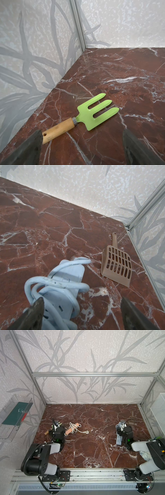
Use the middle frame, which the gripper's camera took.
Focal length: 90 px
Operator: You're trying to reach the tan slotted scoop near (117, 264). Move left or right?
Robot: Right.
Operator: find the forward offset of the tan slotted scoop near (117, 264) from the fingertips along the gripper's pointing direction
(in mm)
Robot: 143 mm.
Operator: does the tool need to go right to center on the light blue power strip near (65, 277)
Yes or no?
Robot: No.
